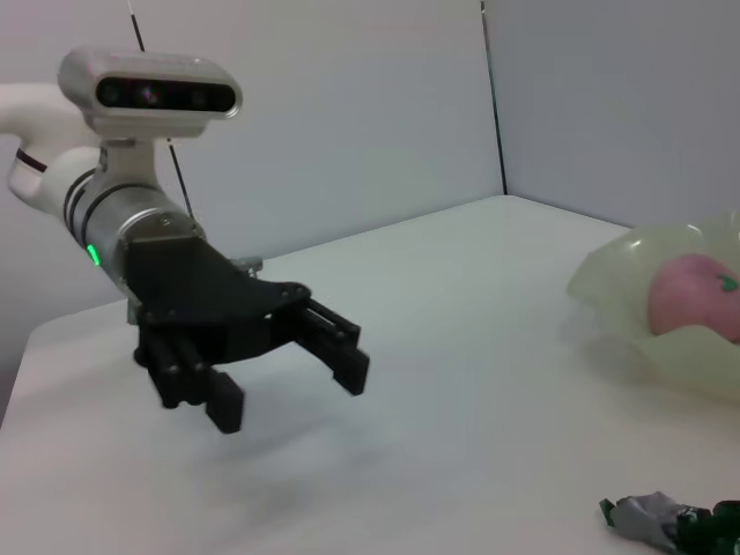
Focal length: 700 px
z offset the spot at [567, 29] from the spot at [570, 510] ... 0.358 m.
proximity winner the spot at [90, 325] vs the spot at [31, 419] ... The spot at [31, 419].
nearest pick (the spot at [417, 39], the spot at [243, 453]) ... The spot at [243, 453].
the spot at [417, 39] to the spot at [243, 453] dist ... 0.558 m.
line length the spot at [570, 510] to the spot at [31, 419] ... 0.418 m.
